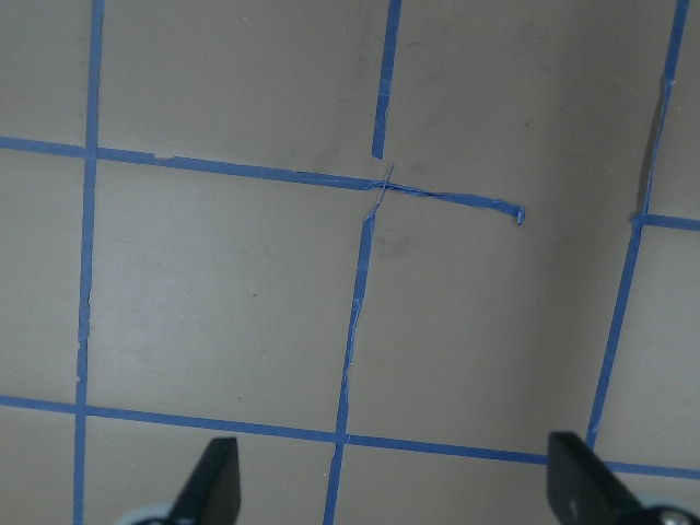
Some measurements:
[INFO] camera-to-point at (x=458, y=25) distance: 421 millimeters.
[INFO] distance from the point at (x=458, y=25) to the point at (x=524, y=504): 449 millimeters.
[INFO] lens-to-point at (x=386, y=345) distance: 469 millimeters.
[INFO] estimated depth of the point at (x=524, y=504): 498 millimeters.
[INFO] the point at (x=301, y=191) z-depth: 444 millimeters.
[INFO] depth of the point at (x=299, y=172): 441 millimeters.
